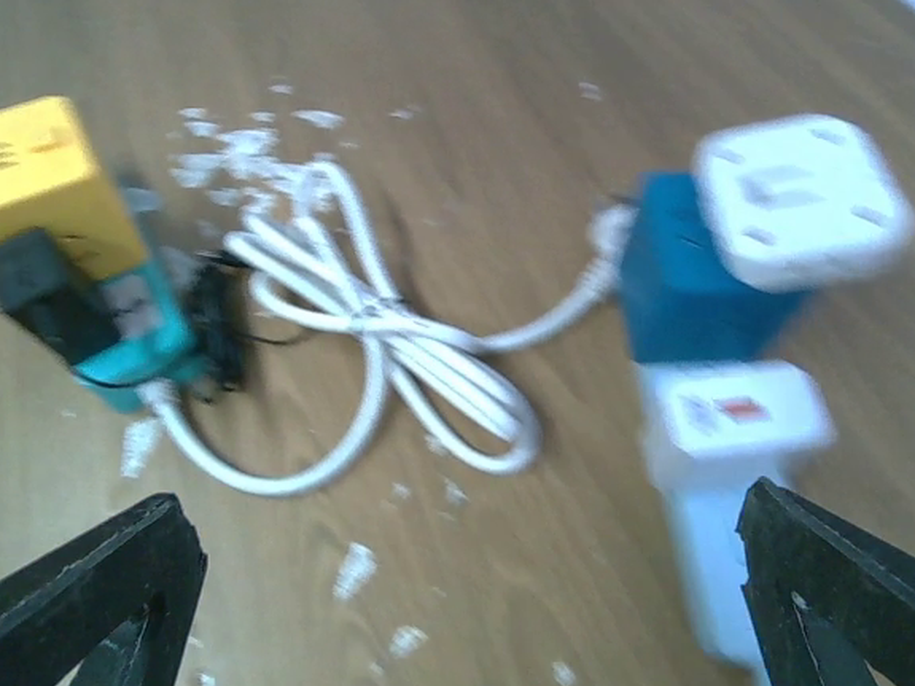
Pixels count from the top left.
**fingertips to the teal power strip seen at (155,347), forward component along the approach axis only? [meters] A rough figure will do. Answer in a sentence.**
Measured along the approach axis, the fingertips are short of the teal power strip seen at (155,347) by 0.17 m.

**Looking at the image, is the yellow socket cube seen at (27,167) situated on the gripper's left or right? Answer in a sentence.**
With the gripper as reference, the yellow socket cube seen at (27,167) sits to the left.

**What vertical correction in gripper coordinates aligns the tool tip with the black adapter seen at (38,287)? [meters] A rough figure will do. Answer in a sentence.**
In the gripper's frame, the vertical correction needed to align with the black adapter seen at (38,287) is 0.02 m down.

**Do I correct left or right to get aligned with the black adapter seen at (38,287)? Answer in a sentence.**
To grasp the black adapter seen at (38,287), the jaws have to slide left.

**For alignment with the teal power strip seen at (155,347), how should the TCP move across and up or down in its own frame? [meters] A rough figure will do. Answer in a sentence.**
The sideways and vertical offset from the gripper's axis to the teal power strip seen at (155,347) is 0.14 m left and 0.06 m down.

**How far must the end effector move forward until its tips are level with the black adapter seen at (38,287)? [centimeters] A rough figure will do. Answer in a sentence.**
The forward offset of the black adapter seen at (38,287) from the gripper's fingertips along the gripper's axis is 14 cm.

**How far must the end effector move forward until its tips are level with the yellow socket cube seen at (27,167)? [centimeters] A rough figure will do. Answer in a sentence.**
The along-axis distance from the fingertips to the yellow socket cube seen at (27,167) works out to 18 cm.

